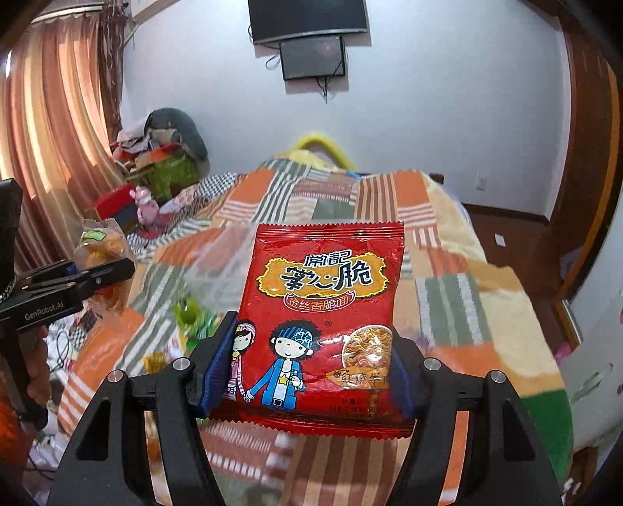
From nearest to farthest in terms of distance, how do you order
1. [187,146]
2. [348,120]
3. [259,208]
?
[259,208] < [348,120] < [187,146]

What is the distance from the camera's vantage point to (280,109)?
4.616 feet

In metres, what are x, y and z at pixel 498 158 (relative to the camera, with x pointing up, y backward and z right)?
(0.751, -1.245, 1.452)

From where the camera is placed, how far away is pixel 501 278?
0.311 m

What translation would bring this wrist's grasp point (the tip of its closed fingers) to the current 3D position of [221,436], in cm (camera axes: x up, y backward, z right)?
(-14.2, -5.2, -8.4)

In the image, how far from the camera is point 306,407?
76 millimetres

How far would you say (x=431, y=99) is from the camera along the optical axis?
3.780ft

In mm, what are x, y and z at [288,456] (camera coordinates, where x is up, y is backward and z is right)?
(-179, -163, -15)

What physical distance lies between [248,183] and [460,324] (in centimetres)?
77.0

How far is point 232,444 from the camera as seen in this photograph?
175mm

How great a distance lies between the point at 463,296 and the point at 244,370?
32.4 cm

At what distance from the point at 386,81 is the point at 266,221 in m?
1.287

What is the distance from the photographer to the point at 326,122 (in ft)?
4.670

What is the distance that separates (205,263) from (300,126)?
1.388m

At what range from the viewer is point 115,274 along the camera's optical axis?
0.147m

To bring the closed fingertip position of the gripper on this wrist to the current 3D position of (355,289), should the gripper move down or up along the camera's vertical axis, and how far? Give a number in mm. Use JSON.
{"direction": "up", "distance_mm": 23}

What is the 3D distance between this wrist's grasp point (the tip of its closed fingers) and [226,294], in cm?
27.3

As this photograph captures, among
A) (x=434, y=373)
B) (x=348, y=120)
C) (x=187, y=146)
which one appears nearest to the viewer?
(x=434, y=373)

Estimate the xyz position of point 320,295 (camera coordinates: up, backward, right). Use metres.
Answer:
(-0.016, -0.105, 0.007)

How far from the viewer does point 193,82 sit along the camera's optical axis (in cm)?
131.0

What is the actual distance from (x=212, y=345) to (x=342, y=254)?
7.3 centimetres

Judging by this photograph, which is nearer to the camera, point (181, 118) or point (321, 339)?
point (321, 339)

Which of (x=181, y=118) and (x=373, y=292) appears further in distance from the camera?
(x=181, y=118)

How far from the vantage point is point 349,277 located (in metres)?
0.108

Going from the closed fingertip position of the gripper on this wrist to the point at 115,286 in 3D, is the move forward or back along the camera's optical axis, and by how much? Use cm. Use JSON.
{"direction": "forward", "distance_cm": 2.6}

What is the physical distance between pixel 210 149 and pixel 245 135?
12.95 inches

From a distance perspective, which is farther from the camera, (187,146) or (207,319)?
(187,146)
